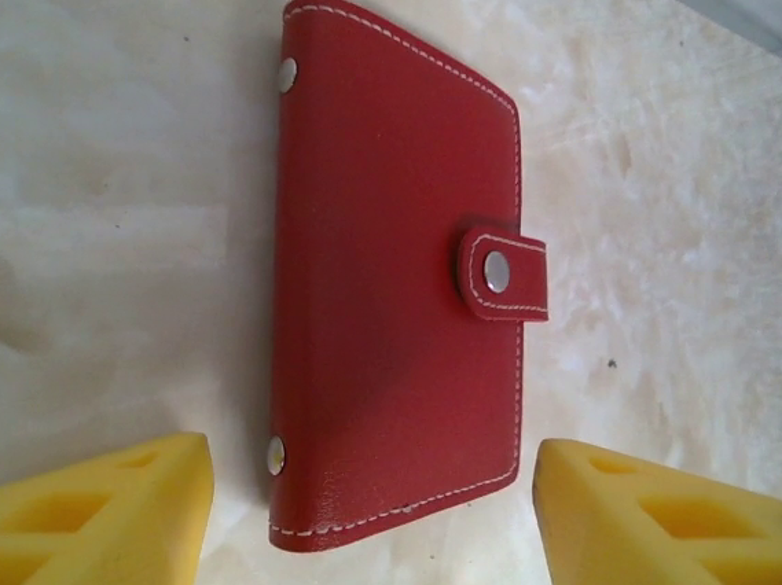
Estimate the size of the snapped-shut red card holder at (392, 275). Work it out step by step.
Actual size ≈ 10.6 cm
Edge pixels: (403, 523), (416, 37)
Apparent size = √((416 − 403)² + (523 − 37)²) = 486 px
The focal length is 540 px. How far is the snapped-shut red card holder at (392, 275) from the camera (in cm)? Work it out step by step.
Depth = focal length × actual size ÷ apparent size = 540 × 10.6 ÷ 486 = 11.8 cm
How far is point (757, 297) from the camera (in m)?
0.320
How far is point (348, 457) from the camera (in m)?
0.100
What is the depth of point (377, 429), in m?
0.106
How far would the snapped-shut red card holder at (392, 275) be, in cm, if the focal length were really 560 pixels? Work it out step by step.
Depth = focal length × actual size ÷ apparent size = 560 × 10.6 ÷ 486 = 12.2 cm
